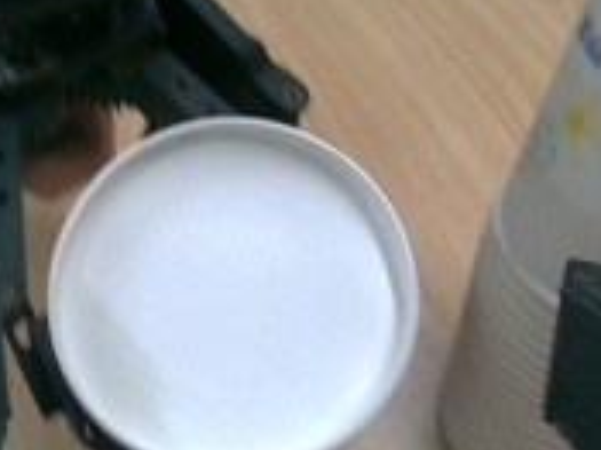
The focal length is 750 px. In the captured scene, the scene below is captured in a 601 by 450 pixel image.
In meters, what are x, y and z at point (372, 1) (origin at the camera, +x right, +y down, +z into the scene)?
(0.042, -0.135, 0.466)

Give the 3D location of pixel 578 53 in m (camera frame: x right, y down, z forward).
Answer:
(0.057, -0.035, 0.164)

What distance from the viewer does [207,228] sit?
125mm

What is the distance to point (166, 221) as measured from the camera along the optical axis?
0.123m

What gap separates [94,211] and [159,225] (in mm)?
11

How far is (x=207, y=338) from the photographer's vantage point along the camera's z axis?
4.63 inches

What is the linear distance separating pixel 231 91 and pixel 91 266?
0.311 feet

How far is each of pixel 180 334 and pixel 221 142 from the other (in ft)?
0.116

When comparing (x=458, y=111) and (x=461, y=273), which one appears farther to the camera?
(x=458, y=111)

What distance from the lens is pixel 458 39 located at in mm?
436

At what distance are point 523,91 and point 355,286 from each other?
1.004 feet

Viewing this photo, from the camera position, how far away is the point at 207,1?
0.201 metres

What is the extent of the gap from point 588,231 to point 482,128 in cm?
21.8

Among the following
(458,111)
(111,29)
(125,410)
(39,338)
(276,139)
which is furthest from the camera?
(458,111)

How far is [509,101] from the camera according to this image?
39.7 cm

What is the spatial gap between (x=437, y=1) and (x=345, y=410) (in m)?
0.390

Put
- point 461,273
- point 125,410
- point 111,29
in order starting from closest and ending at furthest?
point 125,410 < point 111,29 < point 461,273

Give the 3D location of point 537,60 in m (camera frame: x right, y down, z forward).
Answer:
(0.124, -0.087, 0.420)

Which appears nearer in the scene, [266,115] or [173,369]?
[173,369]

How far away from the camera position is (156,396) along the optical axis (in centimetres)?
11.2

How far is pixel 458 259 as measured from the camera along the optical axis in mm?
326

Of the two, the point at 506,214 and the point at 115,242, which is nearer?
the point at 115,242

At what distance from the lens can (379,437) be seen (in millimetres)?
269
